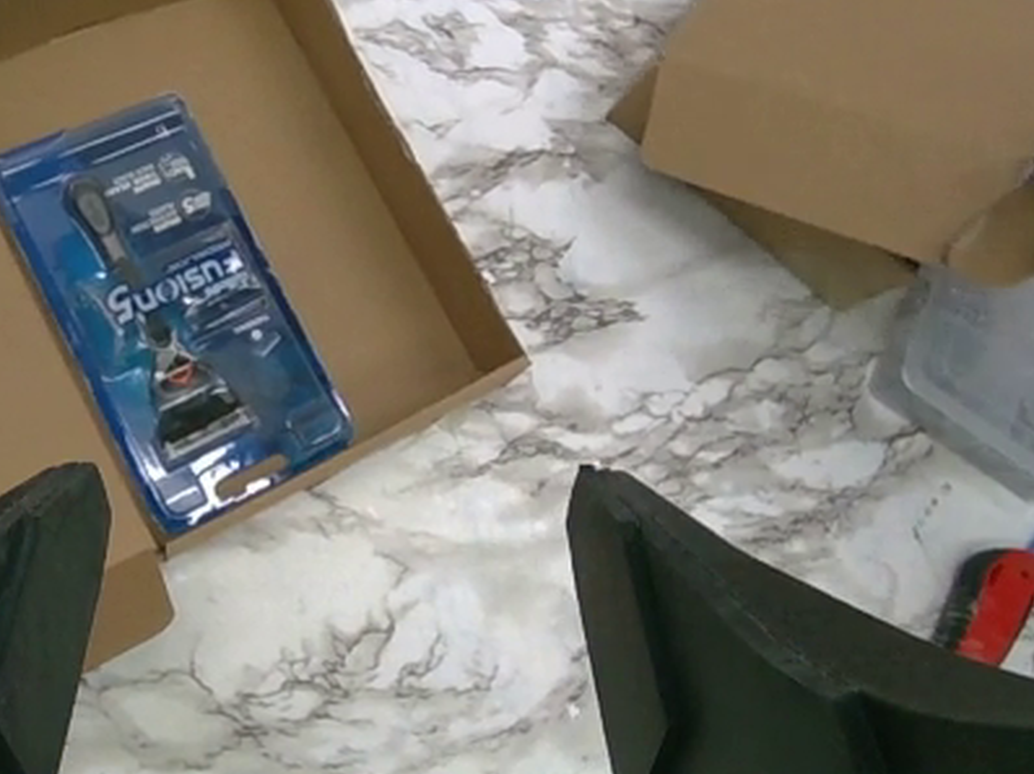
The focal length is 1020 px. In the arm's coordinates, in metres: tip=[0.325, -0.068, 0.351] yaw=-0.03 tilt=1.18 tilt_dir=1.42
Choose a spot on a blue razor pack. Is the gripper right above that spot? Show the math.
Blue razor pack: pixel (214, 396)
Going straight down, the gripper lands at: (173, 606)
Gap right in the picture ≈ 0.016 m
Gap up in the picture ≈ 0.098 m
Picture right, in the arm's axes = (cos(yaw), sin(yaw)) = (cos(-0.03), sin(-0.03)) = (1.000, -0.030)
Picture up, in the arm's axes = (-sin(yaw), cos(yaw)) = (0.030, 1.000)
Move = gap right · picture right + gap up · picture up = 0.016 · (1.000, -0.030) + 0.098 · (0.030, 1.000) = (0.019, 0.098) m
Target = tip + move = (0.325, -0.068) + (0.019, 0.098) = (0.344, 0.030) m
Length of the move = √(0.019² + 0.098²) = 0.100 m
Lined up (within 0.02 m)? 0.100 ≥ 0.02, so no
